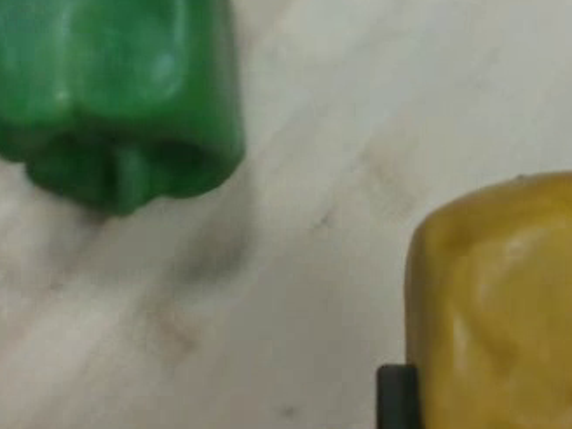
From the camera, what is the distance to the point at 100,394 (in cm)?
31.2

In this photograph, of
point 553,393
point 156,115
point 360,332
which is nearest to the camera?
point 553,393

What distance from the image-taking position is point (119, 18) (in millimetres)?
271

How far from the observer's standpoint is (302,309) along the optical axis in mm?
311

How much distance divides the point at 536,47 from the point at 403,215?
0.219 ft

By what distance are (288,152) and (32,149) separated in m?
0.078

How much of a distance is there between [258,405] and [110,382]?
0.044 meters

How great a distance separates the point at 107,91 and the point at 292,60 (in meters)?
0.080

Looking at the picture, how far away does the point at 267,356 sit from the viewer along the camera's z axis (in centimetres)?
30.9

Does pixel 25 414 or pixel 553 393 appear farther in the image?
pixel 25 414

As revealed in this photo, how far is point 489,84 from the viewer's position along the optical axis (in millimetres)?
320

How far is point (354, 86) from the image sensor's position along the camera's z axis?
1.066 feet

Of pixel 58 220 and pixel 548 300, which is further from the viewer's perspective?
pixel 58 220

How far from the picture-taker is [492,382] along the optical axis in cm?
15.4

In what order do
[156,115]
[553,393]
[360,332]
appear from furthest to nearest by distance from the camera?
[360,332] > [156,115] > [553,393]

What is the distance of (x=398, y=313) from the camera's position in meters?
0.306

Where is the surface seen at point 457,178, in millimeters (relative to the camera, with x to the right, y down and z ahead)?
(52, -11, 314)

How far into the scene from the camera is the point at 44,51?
26.9 centimetres

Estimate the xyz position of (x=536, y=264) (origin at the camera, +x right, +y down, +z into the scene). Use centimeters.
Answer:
(3.9, 0.8, 16.1)

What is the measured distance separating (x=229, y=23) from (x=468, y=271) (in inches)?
6.48

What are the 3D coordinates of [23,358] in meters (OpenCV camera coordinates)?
(-0.076, 0.042, 0.317)

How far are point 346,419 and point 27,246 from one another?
109mm

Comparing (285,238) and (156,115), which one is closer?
(156,115)
